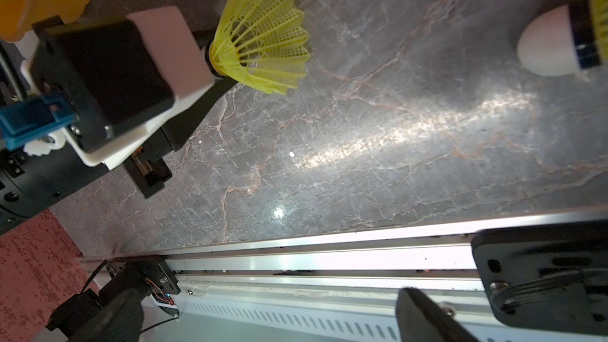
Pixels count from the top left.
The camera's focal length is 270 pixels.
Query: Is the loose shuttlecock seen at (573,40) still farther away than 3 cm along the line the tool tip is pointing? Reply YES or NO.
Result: YES.
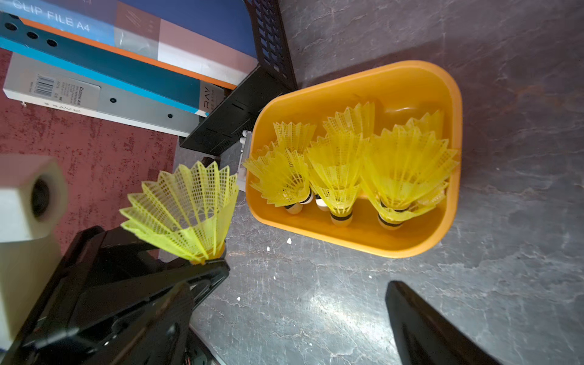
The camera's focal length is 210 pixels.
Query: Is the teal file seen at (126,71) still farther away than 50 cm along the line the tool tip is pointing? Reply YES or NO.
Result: NO.
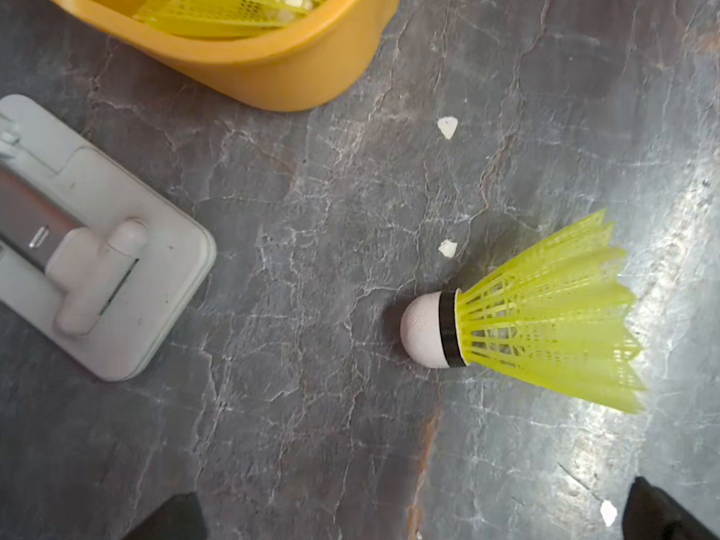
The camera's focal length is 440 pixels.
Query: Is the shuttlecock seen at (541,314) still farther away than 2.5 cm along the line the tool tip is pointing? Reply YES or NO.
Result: YES.
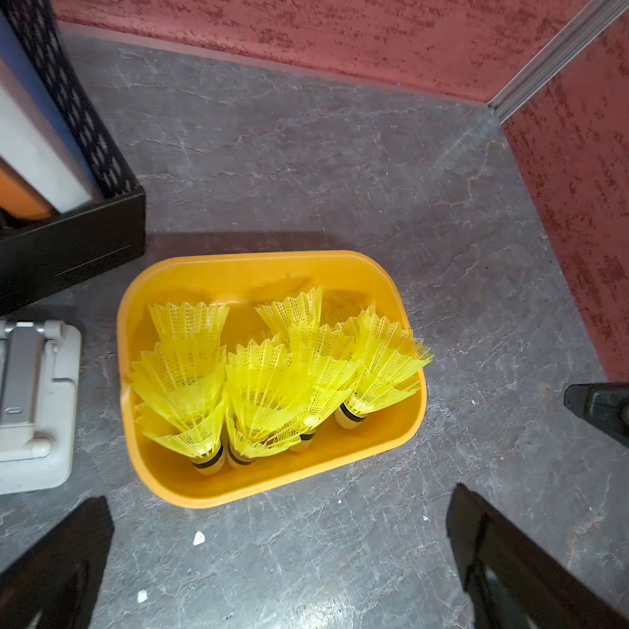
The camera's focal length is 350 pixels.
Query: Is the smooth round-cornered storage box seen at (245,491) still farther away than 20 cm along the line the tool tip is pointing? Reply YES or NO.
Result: NO.
